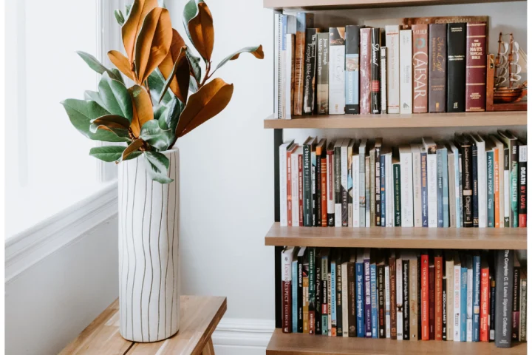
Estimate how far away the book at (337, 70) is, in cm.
188.6
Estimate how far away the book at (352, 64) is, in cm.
187.5
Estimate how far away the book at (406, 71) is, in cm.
185.5
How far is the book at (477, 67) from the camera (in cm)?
182.5
